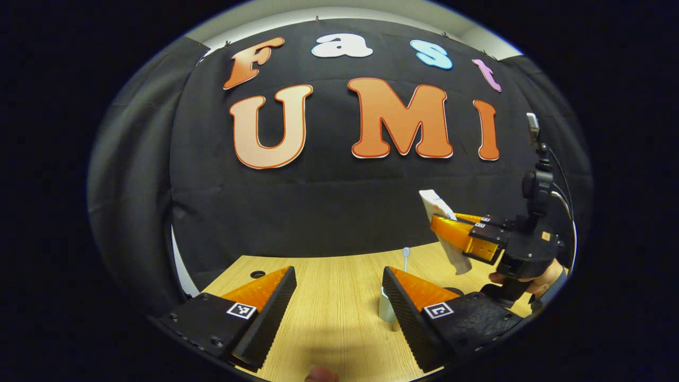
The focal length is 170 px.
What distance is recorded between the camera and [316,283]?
44.6 cm

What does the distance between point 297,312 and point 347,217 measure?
38.4cm

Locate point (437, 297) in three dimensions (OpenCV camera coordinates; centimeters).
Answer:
(6.3, 7.5, 7.6)

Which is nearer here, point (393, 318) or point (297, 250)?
point (393, 318)

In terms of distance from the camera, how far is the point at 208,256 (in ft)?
2.02

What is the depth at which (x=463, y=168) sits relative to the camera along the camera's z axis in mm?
544

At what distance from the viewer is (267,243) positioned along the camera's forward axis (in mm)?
602

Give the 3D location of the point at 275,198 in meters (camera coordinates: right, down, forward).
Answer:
(-0.221, 0.015, 0.559)

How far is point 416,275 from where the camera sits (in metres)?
0.43

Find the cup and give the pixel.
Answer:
(386, 305)

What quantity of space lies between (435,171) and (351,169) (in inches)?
12.52

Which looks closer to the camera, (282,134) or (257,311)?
(257,311)

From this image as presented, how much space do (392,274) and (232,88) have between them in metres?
0.80

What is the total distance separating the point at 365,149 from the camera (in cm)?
52.9

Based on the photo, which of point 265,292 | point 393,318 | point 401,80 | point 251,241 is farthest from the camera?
point 251,241

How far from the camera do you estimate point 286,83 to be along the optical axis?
1.514 ft

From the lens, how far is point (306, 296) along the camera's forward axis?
37.8cm

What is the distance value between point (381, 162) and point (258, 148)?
0.42m
